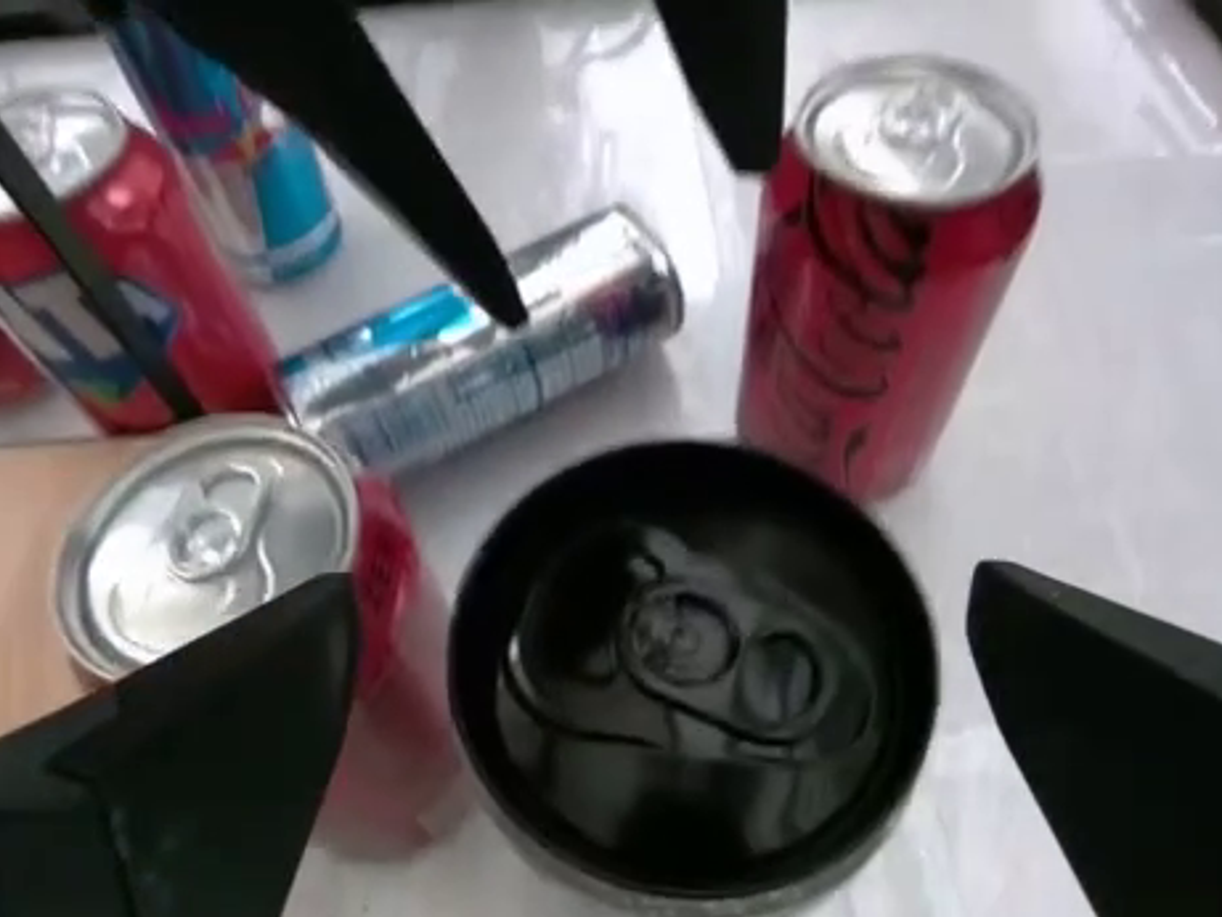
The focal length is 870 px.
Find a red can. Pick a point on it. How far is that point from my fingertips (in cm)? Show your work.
Where the fingertips would meet: at (660, 621), depth ≈ 10.9 cm
Red can: at (902, 189), depth ≈ 18.6 cm
Ahead = object depth - fingertip depth = 18.6 - 10.9 = 7.7 cm
Right of the fingertips ≈ 6.0 cm
Down from the fingertips ≈ -8.0 cm
Distance = sqrt(ahead^2 + right^2 + down^2) = sqrt(7.7^2 + 6.0^2 + (-8.0)^2) = 12.6 cm
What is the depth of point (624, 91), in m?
0.43
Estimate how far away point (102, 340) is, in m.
0.23
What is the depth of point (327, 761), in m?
0.10
